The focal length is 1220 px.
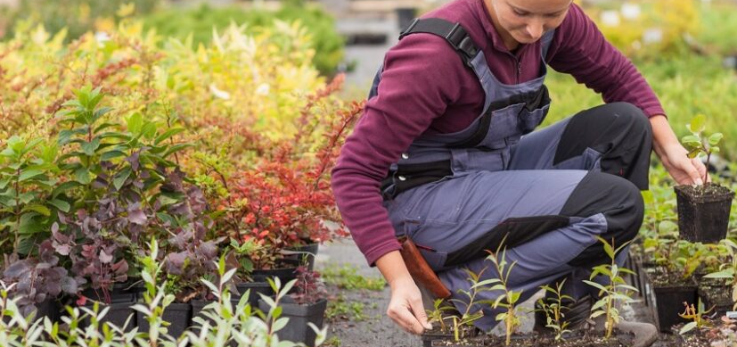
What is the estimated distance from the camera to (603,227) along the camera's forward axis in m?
3.01

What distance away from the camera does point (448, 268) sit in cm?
315

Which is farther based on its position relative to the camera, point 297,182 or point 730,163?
point 730,163

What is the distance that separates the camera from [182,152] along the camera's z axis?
371cm

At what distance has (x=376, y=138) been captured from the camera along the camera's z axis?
2.95 metres

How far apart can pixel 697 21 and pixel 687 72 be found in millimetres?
2084

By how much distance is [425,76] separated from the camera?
2.94 meters

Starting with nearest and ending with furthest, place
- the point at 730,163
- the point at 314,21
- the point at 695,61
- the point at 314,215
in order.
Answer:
the point at 314,215
the point at 730,163
the point at 695,61
the point at 314,21

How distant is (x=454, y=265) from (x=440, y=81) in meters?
0.50

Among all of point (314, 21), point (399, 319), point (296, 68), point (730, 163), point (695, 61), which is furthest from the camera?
point (314, 21)

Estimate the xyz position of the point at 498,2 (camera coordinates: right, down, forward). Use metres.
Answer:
(0.31, -0.41, 2.92)

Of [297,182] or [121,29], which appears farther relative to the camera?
[121,29]

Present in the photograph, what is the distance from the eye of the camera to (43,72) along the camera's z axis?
452 cm

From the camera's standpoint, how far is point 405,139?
117 inches

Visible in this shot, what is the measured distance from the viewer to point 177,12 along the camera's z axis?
1108 centimetres

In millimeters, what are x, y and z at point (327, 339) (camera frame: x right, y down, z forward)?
(-115, 466, 3443)

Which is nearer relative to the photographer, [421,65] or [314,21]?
[421,65]

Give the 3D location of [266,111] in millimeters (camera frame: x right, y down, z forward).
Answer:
(-392, -241, 4734)

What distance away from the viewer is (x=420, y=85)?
294 centimetres

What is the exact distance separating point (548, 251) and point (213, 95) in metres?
1.93

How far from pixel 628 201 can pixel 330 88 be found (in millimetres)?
1252

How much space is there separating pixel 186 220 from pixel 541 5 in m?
1.14

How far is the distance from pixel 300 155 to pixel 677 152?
121cm
